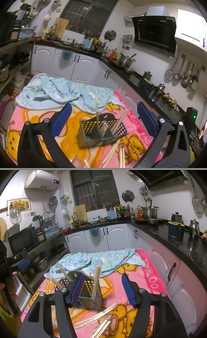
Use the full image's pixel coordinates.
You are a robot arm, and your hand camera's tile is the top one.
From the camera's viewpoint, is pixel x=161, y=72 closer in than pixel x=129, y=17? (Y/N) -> Y.
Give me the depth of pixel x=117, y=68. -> 104.4 cm.
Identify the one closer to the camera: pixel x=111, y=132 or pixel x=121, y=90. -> Pixel x=111, y=132.
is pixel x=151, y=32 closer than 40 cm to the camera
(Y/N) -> N.
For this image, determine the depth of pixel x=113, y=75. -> 104.4 cm.
